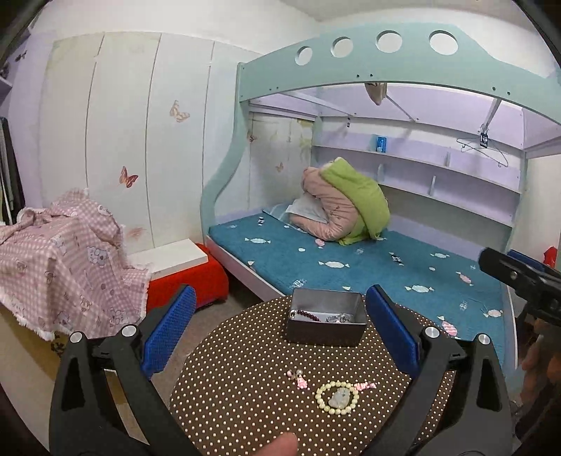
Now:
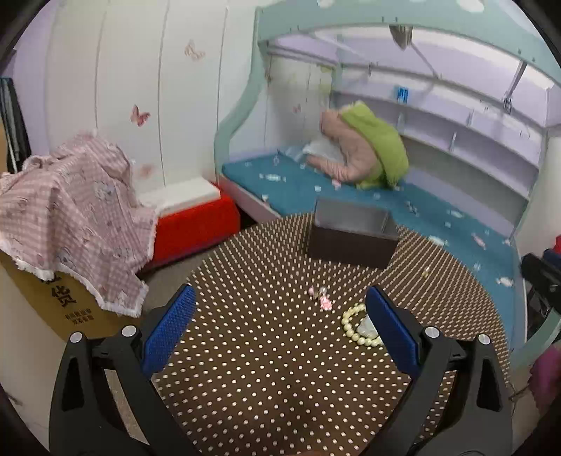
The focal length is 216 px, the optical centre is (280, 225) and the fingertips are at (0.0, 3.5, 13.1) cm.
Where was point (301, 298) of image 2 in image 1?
[281, 379]
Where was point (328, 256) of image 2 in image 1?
[304, 340]
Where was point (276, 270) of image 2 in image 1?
[259, 354]
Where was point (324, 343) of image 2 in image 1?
[300, 414]
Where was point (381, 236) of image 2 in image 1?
[352, 321]
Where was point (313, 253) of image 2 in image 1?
[291, 339]
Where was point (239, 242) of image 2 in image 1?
[224, 326]
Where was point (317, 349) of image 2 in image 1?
[294, 419]
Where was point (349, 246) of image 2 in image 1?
[323, 332]
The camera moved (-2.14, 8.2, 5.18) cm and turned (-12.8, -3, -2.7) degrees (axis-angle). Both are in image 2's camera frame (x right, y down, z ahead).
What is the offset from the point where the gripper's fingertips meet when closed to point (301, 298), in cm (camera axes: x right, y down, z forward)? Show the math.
Same point in image 1: (281, 379)
Lens distortion: too large to triangulate
Depth by eye: about 28.4 cm
Right of the camera: about 2.8 cm
Down from the camera: about 9.9 cm
Offset = (right, down, depth) - fingertips = (2.8, 9.9, 28.4) - (0.0, 3.5, 13.1) = (2.8, 6.4, 15.3) cm
Between the fingers? no
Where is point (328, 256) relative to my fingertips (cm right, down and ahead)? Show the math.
Same point in image 1: (304, 340)
Lens distortion: too large to triangulate
Depth by eye: about 34.5 cm
Right of the camera = (x - centre x) * depth / focal length = (328 - 280) * 34.5 / 216 = 7.7 cm
Down from the camera = (y - centre y) * depth / focal length = (256 - 225) * 34.5 / 216 = 5.0 cm
Offset = (right, down, depth) - fingertips = (7.7, 5.0, 34.5) - (0.0, 3.5, 13.1) = (7.7, 1.5, 21.4) cm
Between the fingers? no
